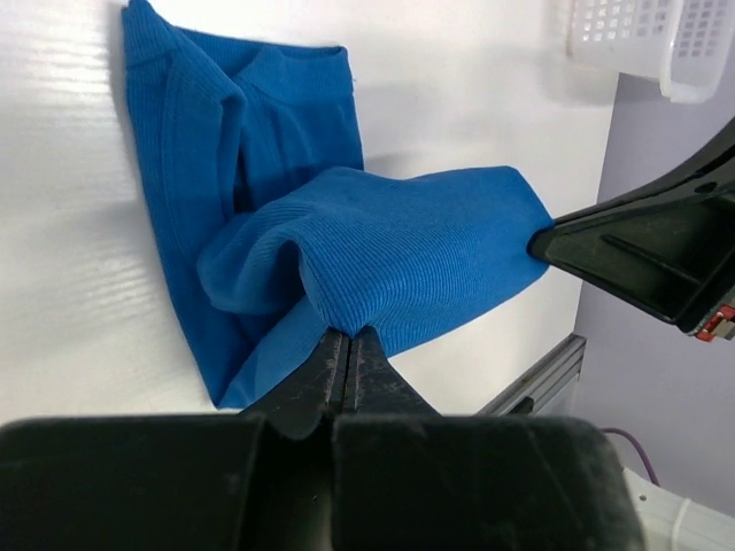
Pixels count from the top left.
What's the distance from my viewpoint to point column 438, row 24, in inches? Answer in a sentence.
The distance from the camera to point column 438, row 24 is 12.4 in.
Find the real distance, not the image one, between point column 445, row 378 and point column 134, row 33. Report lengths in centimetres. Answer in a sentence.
The direct distance between point column 445, row 378 and point column 134, row 33 works out to 38.3 cm.
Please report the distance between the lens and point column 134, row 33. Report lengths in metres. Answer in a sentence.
The range from the camera to point column 134, row 33 is 0.180 m.
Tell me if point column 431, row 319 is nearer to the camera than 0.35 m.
Yes.
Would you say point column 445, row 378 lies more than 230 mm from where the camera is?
Yes.
